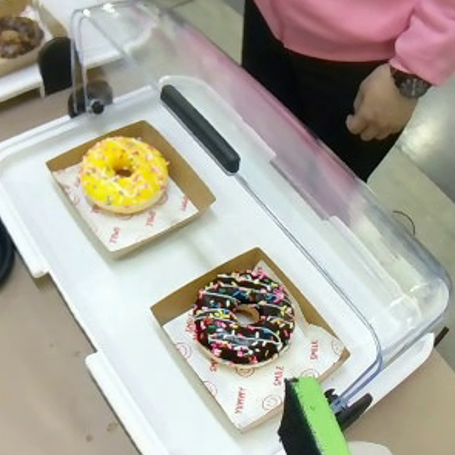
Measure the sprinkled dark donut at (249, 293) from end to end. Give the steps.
Physical span ≈ 9.1 cm
Edges: (195, 328), (292, 309)
Span in pixels = sqrt((292 - 195)^2 + (328 - 309)^2) = 99 px
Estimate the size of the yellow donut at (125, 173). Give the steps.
Physical span ≈ 9.0 cm
Edges: (82, 175), (167, 175)
Span in pixels = 167 - 82 = 85 px
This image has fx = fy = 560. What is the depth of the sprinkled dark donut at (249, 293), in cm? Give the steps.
Depth = focal length * physical span / span in pixels = 560 * 9.1 / 99 = 51.5 cm
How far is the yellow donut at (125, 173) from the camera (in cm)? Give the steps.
Depth = focal length * physical span / span in pixels = 560 * 9.0 / 85 = 59.3 cm
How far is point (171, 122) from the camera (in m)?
0.677
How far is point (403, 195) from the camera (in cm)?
182.6
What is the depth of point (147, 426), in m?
0.446
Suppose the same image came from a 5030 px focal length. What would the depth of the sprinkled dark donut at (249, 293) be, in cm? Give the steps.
Depth = focal length * physical span / span in pixels = 5030 * 9.1 / 99 = 462.4 cm
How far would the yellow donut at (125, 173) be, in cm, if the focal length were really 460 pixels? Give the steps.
Depth = focal length * physical span / span in pixels = 460 * 9.0 / 85 = 48.7 cm
